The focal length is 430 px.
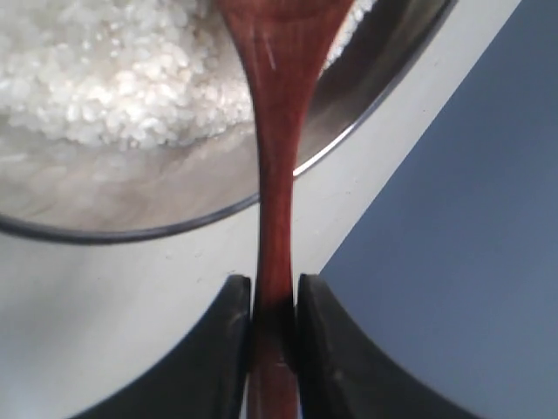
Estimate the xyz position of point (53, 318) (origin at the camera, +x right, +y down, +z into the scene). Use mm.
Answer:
(-105, 59, 203)

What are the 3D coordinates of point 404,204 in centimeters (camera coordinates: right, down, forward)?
(13.3, 1.3, 45.0)

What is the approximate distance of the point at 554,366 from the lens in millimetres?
432

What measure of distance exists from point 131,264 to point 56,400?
11.5 centimetres

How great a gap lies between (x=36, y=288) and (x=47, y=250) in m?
0.02

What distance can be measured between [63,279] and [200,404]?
152 mm

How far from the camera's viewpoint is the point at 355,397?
0.06 metres

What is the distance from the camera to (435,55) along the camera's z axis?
283mm

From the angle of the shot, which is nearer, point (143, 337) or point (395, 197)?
point (143, 337)

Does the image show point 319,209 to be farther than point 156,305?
Yes

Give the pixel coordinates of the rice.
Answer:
(105, 78)

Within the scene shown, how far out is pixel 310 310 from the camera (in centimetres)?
9.5

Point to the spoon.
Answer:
[277, 175]

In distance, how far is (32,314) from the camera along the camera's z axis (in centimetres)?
19.1

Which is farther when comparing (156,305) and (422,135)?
(422,135)

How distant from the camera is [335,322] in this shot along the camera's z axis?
0.09 meters

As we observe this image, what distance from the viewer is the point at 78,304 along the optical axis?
20.8cm

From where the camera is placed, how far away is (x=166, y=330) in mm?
298

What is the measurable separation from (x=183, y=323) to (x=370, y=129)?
0.19 m
